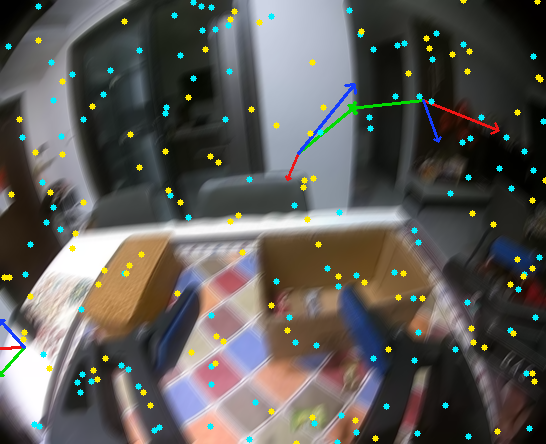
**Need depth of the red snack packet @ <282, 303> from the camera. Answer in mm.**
The range from the camera to the red snack packet @ <282, 303> is 367 mm.

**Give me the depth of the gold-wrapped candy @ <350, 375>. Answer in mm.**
Relative to the camera, the gold-wrapped candy @ <350, 375> sits at a depth of 251 mm.

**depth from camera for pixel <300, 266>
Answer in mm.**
The z-distance from the camera to pixel <300, 266> is 362 mm.

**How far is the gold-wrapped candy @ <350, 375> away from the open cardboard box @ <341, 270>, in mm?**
From the gold-wrapped candy @ <350, 375> to the open cardboard box @ <341, 270> it is 193 mm.

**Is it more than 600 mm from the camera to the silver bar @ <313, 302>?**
no

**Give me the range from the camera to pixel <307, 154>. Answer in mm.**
Seen from the camera, pixel <307, 154> lies at a depth of 1280 mm.

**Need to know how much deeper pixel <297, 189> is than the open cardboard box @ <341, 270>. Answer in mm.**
The difference in camera distance, pixel <297, 189> minus the open cardboard box @ <341, 270>, is 297 mm.

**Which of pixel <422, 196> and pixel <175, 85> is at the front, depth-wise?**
Between pixel <175, 85> and pixel <422, 196>, the nearer to the camera turns out to be pixel <422, 196>.

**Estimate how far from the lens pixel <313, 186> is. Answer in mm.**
From the look of it, pixel <313, 186> is 1413 mm from the camera.

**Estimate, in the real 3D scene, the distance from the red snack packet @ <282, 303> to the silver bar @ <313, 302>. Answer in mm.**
The straight-line distance between the red snack packet @ <282, 303> and the silver bar @ <313, 302> is 57 mm.

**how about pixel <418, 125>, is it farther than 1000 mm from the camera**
yes

